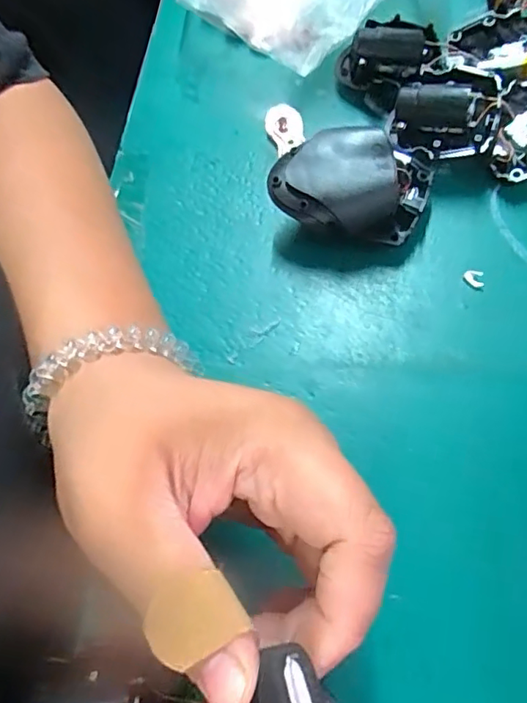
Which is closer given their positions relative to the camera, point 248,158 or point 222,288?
point 222,288

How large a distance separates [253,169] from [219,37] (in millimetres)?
109

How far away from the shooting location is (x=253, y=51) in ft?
1.123

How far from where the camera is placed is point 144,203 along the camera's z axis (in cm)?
30.9

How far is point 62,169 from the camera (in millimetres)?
262

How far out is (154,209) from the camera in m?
0.306

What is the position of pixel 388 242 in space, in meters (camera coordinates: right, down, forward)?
(0.063, -0.053, 0.263)

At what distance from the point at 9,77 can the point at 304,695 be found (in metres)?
0.280

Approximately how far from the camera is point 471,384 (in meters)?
0.236

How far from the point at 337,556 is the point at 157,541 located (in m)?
0.046

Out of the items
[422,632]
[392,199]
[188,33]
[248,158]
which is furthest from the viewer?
[188,33]

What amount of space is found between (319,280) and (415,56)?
0.484ft

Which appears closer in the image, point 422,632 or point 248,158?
point 422,632

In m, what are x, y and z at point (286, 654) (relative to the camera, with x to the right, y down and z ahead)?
(0.006, 0.069, 0.125)

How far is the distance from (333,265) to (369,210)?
34 mm

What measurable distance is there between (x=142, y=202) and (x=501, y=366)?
0.207m

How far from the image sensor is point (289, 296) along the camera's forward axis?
0.272 meters

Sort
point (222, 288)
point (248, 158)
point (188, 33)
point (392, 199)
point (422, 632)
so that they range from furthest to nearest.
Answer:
point (188, 33) → point (248, 158) → point (222, 288) → point (392, 199) → point (422, 632)

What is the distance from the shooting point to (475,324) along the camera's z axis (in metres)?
0.249

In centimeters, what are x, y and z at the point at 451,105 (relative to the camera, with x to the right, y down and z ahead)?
(9.6, -12.3, 26.7)

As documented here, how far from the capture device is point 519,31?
0.300 metres

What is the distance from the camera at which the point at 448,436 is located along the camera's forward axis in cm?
23.7

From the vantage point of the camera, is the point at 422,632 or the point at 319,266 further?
the point at 319,266
